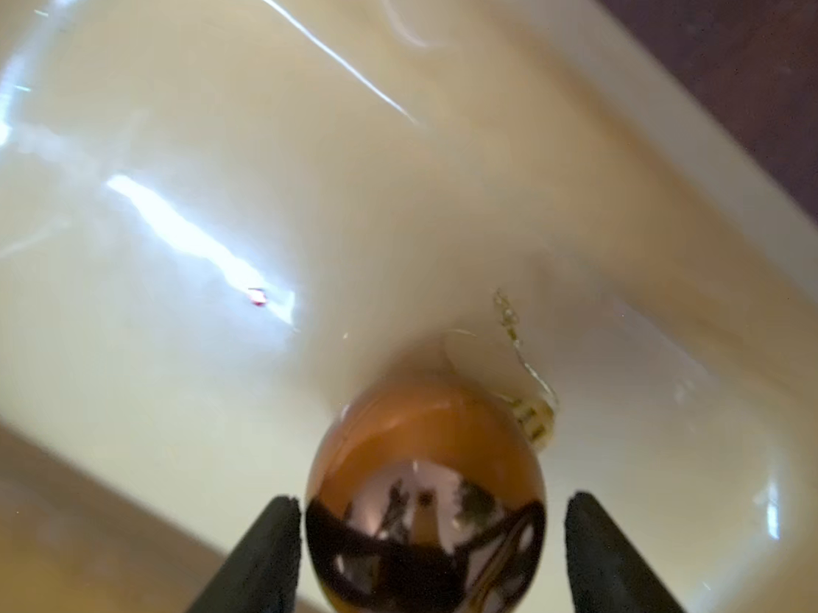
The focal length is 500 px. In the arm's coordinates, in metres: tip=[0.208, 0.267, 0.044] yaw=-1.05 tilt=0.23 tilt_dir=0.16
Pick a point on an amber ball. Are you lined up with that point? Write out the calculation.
Amber ball: at (425, 521)
Where the gripper would land: (439, 526)
Gap right in the picture ~ -0.003 m
Gap up in the picture ~ 0.010 m
Picture right, in the arm's axes = (cos(yaw), sin(yaw)) = (cos(-1.05), sin(-1.05)) = (0.498, -0.867)
Picture up, in the arm's axes = (-sin(yaw), cos(yaw)) = (0.867, 0.498)
Move = gap right * picture right + gap up * picture up = -0.003 * (0.498, -0.867) + 0.010 * (0.867, 0.498) = (0.007, 0.008) m
New position = tip + move = (0.208, 0.267) + (0.007, 0.008) = (0.215, 0.275) m
Distance to move = sqrt(0.007**2 + 0.008**2) = 0.011 m
Lined up (within 0.02 m)? 0.011 < 0.02, so yes
